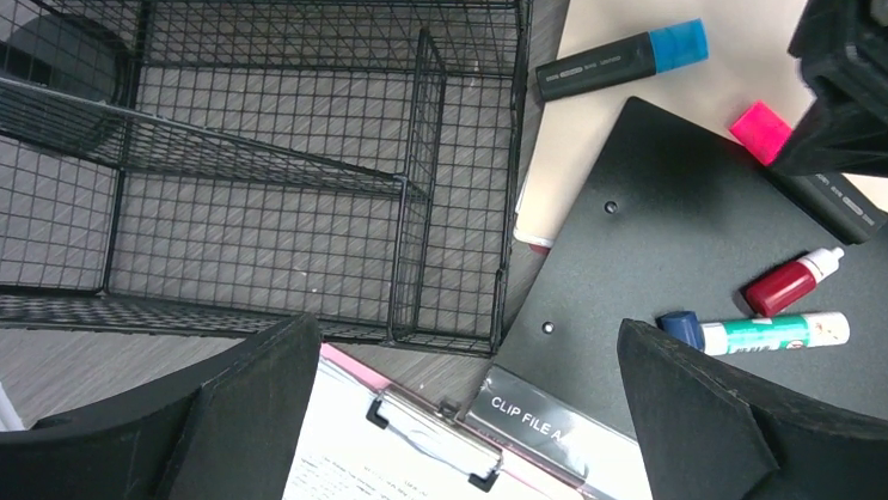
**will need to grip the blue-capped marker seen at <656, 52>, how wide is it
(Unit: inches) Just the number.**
1.0

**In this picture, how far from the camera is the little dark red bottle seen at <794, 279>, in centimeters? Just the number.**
30.3

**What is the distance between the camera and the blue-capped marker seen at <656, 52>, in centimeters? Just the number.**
31.9

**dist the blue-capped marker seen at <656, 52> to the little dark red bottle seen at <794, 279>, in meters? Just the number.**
0.160

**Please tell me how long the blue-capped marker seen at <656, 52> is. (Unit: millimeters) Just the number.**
104

